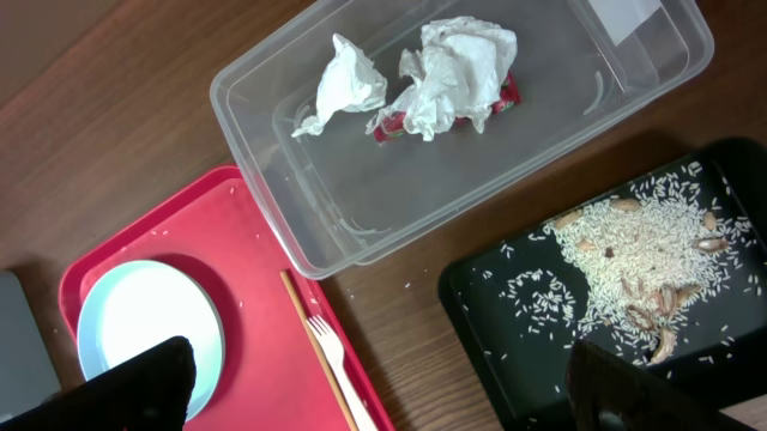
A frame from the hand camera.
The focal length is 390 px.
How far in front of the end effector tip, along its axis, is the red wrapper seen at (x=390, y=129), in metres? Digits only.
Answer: 0.284
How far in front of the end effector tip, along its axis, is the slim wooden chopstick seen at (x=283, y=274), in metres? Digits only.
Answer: 0.266
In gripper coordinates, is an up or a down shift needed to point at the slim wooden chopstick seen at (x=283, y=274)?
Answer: down
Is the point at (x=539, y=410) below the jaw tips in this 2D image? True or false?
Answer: true
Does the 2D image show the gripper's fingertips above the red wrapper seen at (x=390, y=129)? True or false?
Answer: false
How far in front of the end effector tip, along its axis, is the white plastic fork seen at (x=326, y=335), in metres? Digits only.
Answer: 0.230
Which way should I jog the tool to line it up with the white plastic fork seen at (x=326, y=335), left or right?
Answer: left
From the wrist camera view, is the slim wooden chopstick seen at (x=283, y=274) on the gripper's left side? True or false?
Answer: true
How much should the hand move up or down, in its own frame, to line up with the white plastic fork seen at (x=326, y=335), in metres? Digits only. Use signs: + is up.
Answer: -0.200
